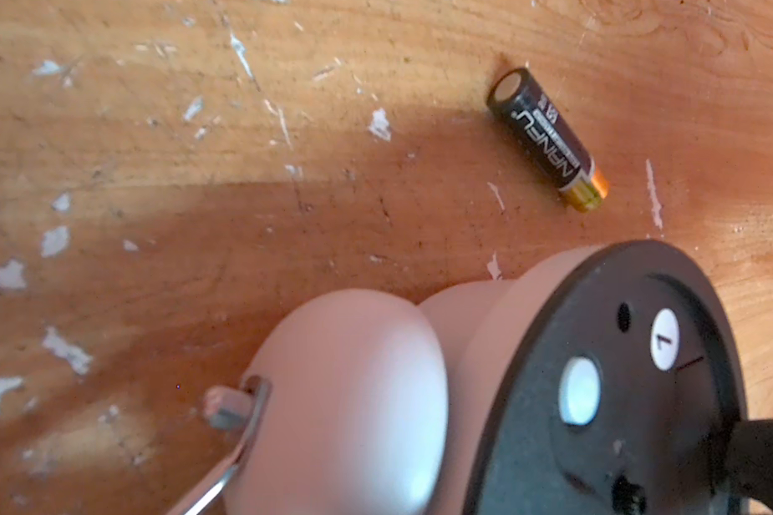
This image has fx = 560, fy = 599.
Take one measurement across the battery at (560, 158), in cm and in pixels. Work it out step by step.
Actual span ≈ 4.8 cm
Opposite edges: (500, 79), (597, 206)
Apparent span = √((597 − 500)² + (206 − 79)²) = 160 px
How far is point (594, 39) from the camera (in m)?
0.195
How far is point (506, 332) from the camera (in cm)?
9.8
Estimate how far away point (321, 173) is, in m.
0.122
